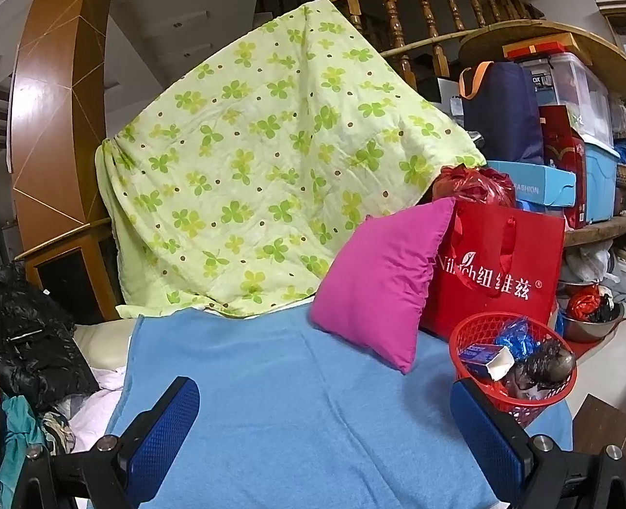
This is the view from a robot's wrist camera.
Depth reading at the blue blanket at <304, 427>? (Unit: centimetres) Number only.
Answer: 46.7
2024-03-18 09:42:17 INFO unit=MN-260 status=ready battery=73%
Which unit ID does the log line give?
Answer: MN-260
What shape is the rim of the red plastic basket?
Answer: Round
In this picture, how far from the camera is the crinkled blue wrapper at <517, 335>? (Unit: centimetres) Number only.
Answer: 42.6
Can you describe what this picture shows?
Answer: A robot's two grippers reach over a blue cloth with a pink pillow and a red basket on it, with a patterned cover draped behind and bags and boxes piled on the right.
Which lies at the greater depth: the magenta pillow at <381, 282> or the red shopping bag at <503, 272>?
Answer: magenta pillow
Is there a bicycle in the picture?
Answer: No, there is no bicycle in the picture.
